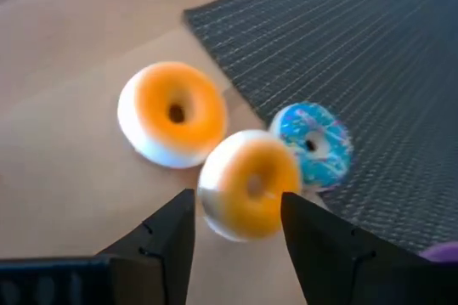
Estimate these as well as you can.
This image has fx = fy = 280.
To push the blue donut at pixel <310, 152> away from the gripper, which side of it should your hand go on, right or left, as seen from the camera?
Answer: Left
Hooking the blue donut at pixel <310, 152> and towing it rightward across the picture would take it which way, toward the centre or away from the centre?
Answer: Away from the centre
